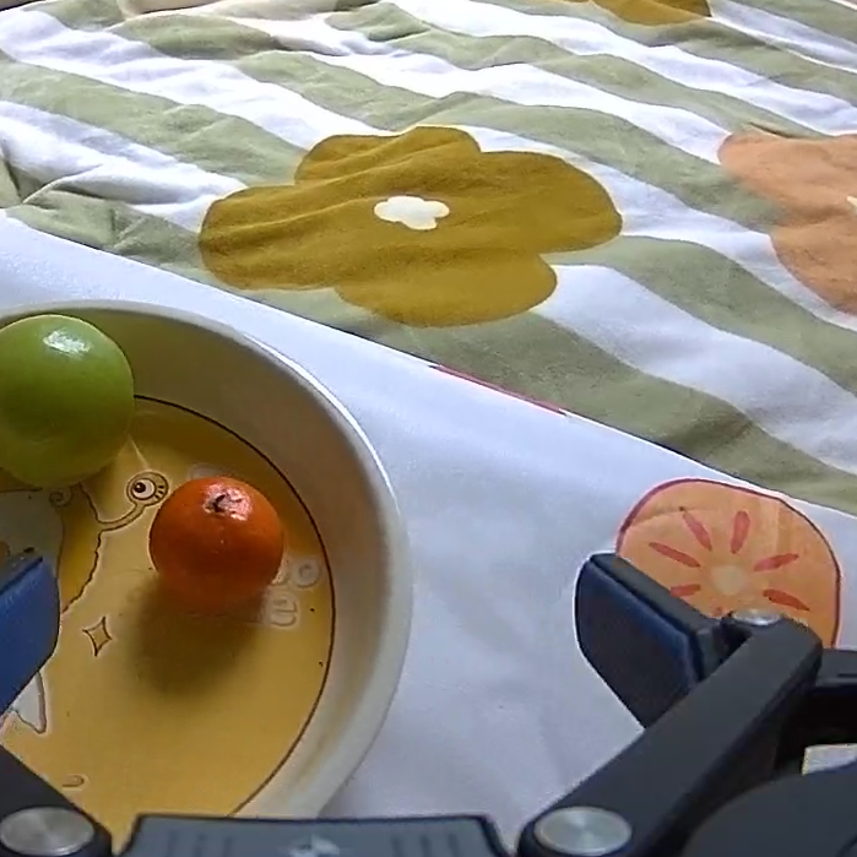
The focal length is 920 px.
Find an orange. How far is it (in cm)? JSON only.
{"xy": [212, 535], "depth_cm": 23.5}
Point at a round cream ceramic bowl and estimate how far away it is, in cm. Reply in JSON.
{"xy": [191, 363], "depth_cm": 28.8}
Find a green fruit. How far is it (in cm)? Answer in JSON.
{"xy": [49, 390], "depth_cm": 25.2}
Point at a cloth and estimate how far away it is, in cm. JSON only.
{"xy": [505, 489], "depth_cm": 28.5}
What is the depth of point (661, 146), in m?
0.72
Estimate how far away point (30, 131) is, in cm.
75.4
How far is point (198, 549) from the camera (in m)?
0.23
